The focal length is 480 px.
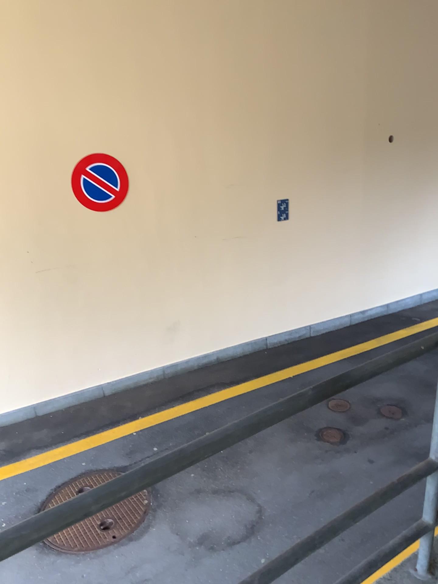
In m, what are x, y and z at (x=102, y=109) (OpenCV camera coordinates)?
(-0.97, -1.48, 4.06)

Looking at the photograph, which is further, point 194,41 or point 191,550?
point 194,41

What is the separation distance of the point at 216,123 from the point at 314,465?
10.3ft

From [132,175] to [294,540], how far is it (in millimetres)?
3148

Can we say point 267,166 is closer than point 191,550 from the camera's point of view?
No

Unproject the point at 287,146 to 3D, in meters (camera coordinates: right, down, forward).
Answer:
(0.71, -1.43, 4.93)

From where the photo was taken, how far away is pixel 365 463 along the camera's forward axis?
3.59 metres

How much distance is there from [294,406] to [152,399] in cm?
376

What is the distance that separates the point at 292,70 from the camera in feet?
15.5

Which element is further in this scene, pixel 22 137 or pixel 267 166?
pixel 267 166

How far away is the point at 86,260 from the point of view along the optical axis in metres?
4.35

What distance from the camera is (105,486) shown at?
0.88 m

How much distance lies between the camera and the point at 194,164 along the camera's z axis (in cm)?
458

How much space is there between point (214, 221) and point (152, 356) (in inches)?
59.1

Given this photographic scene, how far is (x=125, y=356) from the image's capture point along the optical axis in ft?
15.7

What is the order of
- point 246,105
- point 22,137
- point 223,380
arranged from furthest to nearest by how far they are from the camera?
1. point 223,380
2. point 246,105
3. point 22,137

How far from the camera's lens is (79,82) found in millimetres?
3926

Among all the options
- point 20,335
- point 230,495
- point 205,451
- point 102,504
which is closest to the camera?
point 102,504

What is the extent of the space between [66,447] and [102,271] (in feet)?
5.08

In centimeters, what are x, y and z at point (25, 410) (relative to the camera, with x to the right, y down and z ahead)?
(-177, 115, 444)

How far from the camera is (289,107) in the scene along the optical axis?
482 centimetres

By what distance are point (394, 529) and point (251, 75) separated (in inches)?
155

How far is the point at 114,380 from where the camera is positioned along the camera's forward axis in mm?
4789
